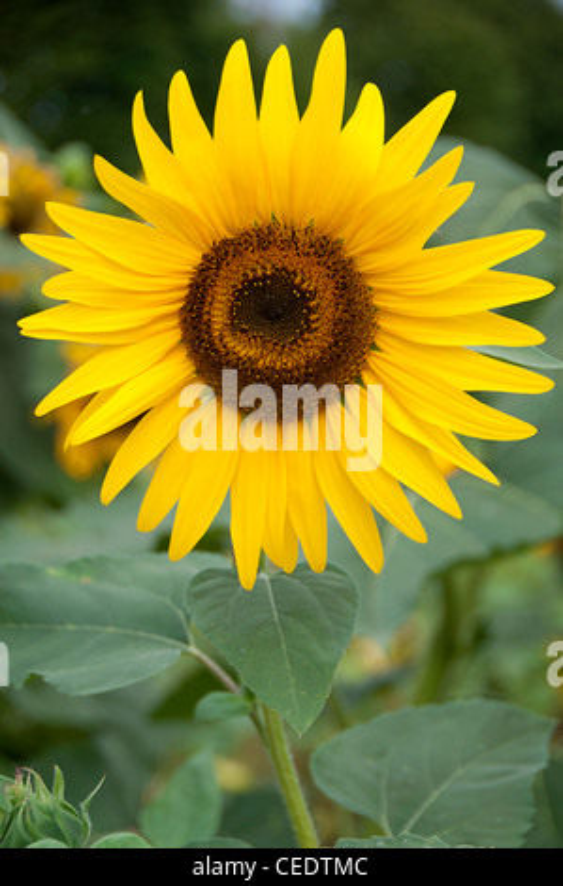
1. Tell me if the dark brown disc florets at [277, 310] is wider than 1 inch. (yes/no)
yes
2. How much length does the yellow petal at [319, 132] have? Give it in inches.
2.2
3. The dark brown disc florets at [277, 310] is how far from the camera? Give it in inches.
20.0
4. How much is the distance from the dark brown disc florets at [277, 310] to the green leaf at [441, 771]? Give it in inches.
7.0
